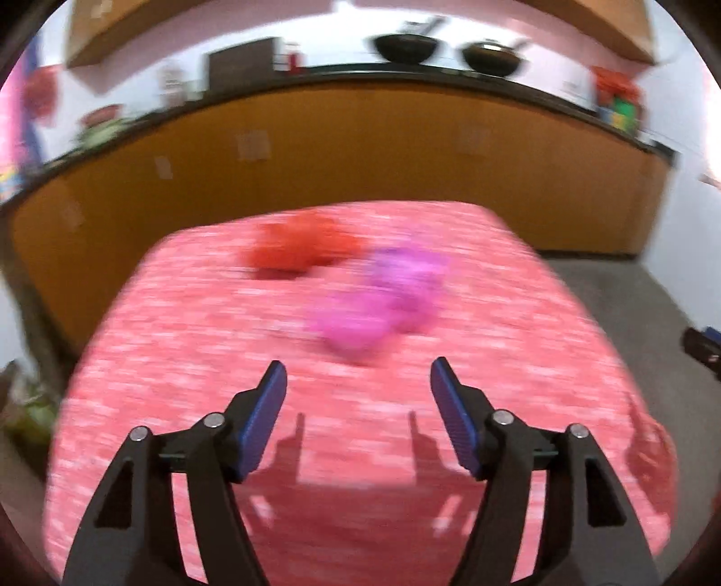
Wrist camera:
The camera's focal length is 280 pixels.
> Measured against the red flowered cloth at pixel x=180, y=361, does the crumpled pink plastic bag at pixel x=383, y=302 sit left or right in the frame?
right
> The gripper's maximum opening is 1 in. Is the crumpled red bag at pixel x=302, y=246 too wide to go between the fingers? Answer yes or no.
yes
> In the image, is the crumpled red bag at pixel x=302, y=246 up or down from the red flowered cloth at pixel x=180, y=361?
up
> What horizontal direction, left or right, takes the red flowered cloth at pixel x=180, y=361 to the crumpled red bag at pixel x=302, y=246 in this picture?
right
